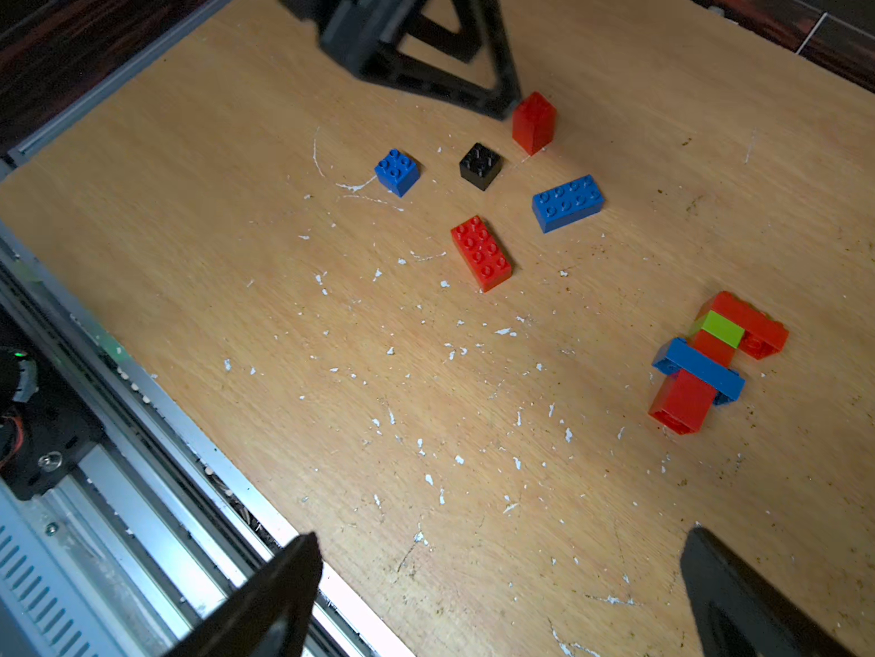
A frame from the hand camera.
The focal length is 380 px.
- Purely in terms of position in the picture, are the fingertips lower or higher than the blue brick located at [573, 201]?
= lower
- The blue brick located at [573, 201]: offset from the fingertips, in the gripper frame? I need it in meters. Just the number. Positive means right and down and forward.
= +0.076, -0.032, +0.325
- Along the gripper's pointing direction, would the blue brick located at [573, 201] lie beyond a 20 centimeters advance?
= yep
